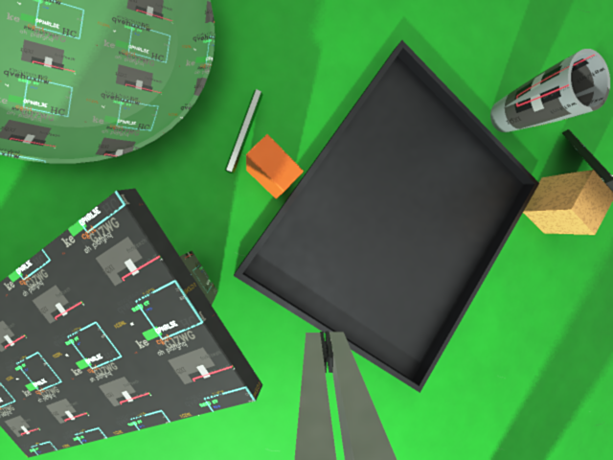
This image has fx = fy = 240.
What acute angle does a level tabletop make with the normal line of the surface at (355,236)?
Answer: 90 degrees.
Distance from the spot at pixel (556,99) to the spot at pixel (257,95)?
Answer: 292 mm.
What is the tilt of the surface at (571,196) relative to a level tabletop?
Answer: 89 degrees.
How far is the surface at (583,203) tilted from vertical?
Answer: 90 degrees.
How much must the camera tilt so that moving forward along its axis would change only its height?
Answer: 14 degrees.
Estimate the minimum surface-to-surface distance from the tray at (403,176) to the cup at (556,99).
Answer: 22 mm.
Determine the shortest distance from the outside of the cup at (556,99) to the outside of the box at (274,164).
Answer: 263 mm.
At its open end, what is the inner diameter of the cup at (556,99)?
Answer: 51 mm.
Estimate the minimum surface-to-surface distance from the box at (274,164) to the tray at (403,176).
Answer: 6 mm.
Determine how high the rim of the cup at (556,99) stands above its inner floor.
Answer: 79 mm.
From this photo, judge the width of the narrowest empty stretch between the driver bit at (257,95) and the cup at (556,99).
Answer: 280 mm.
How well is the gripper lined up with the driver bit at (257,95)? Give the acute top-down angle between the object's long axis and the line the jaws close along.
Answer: 70 degrees.
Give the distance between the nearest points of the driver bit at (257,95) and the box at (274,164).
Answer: 9 mm.
